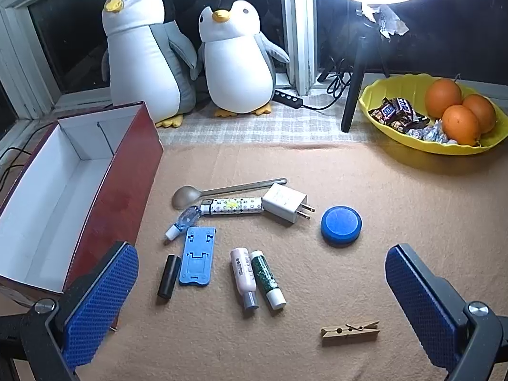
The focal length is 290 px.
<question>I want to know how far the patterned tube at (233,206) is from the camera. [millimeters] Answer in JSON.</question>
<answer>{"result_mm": 385}</answer>
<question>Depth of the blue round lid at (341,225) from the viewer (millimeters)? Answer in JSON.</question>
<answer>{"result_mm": 340}</answer>
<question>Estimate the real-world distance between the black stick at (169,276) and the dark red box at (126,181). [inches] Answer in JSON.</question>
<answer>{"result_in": 5.4}</answer>
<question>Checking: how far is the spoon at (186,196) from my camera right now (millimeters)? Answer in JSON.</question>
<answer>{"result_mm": 410}</answer>
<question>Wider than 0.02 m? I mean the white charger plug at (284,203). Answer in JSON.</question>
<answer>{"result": true}</answer>
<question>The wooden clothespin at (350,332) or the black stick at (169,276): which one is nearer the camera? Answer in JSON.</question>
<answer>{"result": "wooden clothespin"}</answer>
